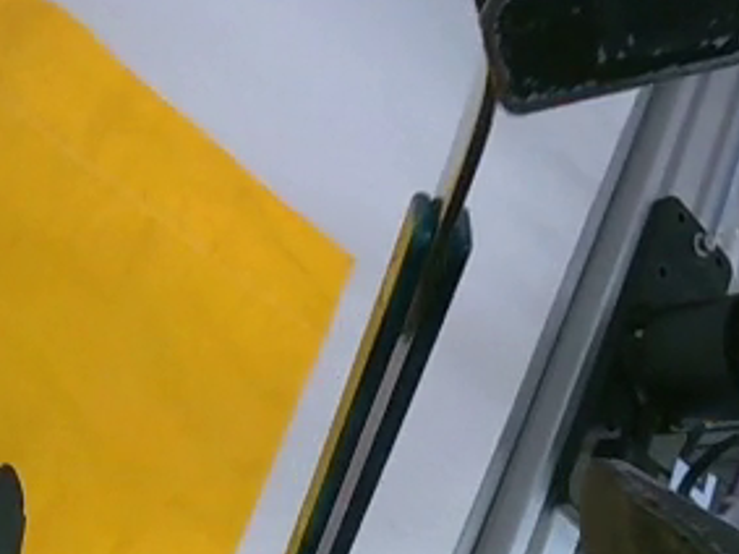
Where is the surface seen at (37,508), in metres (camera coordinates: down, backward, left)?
(0.076, -0.322, 0.109)

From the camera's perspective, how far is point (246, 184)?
15.84 inches

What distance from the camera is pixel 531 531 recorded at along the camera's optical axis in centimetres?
47.7

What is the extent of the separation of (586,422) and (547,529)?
5.6 centimetres

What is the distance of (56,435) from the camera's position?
0.330 m

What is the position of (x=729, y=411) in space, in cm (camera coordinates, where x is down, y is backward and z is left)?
(6.4, -48.8, -16.8)

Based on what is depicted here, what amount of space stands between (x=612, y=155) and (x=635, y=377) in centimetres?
12.9

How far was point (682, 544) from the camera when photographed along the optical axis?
0.111m

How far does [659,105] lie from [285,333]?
307mm

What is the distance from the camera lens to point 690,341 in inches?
19.52

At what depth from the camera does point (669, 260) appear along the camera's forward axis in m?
0.557

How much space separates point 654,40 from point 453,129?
38.2cm

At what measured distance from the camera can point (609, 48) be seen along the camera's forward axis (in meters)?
0.113

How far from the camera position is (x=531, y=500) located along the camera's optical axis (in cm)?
47.6

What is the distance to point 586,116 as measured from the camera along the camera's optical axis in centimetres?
56.5

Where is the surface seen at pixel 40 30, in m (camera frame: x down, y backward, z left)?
(-0.086, -0.355, 0.115)

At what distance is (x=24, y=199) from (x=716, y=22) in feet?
0.897

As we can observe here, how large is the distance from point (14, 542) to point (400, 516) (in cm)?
30.1
